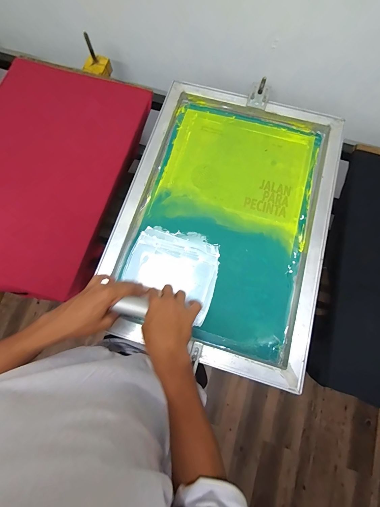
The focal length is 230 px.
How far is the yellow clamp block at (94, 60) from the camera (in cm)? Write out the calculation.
Edge pixels: (85, 31), (84, 72)
True size: about 11.7 cm
Size in the image = sqrt((85 - 84)^2 + (72 - 31)^2) = 41 px
Depth = focal length * true size / size in the image = 230 * 11.7 / 41 = 65.6 cm
